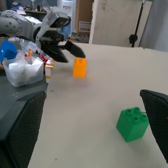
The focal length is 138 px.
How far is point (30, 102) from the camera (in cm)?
7.7
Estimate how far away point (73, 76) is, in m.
0.37
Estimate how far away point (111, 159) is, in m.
0.19
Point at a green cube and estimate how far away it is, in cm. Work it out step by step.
Position in the image: (132, 124)
Opposite edges: (127, 109), (137, 139)
Span in pixels = sqrt((137 - 127)^2 + (139 - 109)^2) = 32 px
Physical span: about 5.1 cm
Distance from the camera = focal length * physical span / span in pixels = 138 * 5.1 / 32 = 22.0 cm
